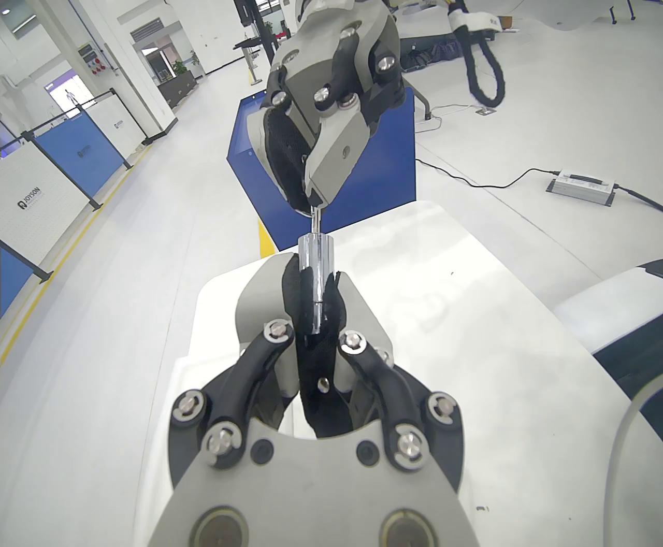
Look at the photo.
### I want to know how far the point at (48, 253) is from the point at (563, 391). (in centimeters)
407.9cm

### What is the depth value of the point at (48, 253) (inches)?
102.0in

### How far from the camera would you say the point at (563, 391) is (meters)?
0.274m

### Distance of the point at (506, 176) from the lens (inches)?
55.6in

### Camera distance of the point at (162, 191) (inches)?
114.7in

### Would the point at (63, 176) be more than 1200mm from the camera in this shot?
yes

